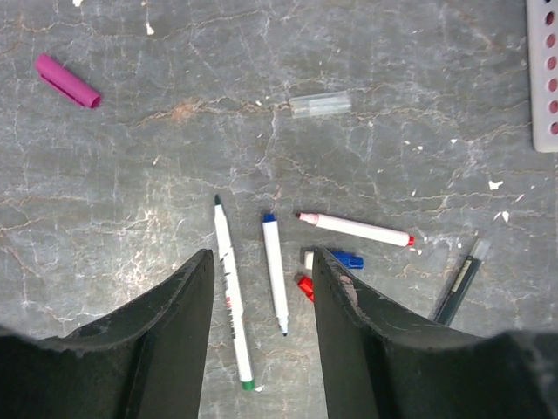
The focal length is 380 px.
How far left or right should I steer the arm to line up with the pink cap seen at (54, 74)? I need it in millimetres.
130 to the left
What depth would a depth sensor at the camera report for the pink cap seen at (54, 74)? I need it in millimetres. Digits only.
233
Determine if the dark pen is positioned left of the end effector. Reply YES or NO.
NO
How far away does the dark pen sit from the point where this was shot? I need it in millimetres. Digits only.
274
